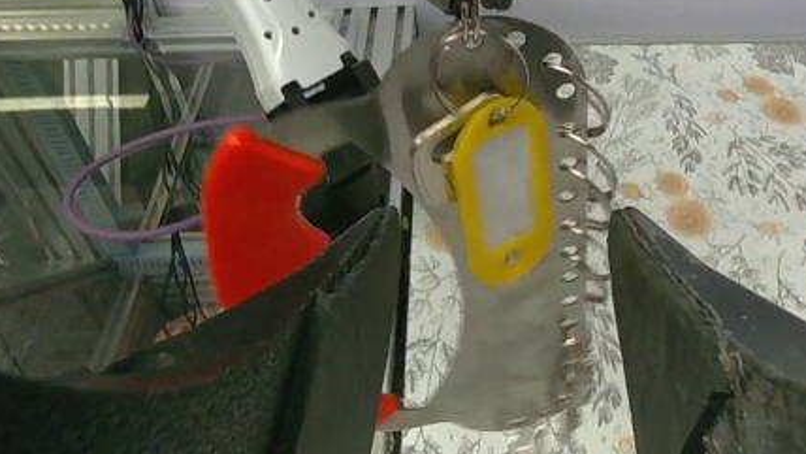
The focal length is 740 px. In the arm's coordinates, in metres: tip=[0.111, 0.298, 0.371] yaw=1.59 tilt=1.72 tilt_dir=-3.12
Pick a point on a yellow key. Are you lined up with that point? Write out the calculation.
Yellow key: at (499, 178)
Going straight down, the gripper lands at: (506, 222)
Gap right in the image ~ -0.002 m
Gap up in the image ~ 0.000 m
Image right, in the arm's axes = (cos(yaw), sin(yaw)) = (cos(1.59), sin(1.59)) = (-0.019, 1.000)
Image up, in the arm's axes = (-sin(yaw), cos(yaw)) = (-1.000, -0.019)
Move = gap right * image right + gap up * image up = -0.002 * (-0.019, 1.000) + 0.000 * (-1.000, -0.019) = (0.000, -0.002) m
Target = tip + move = (0.111, 0.298) + (0.000, -0.002) = (0.111, 0.296) m
Distance to move = sqrt(0.000**2 + (-0.002)**2) = 0.002 m
Lined up (within 0.02 m)? 0.002 < 0.02, so yes
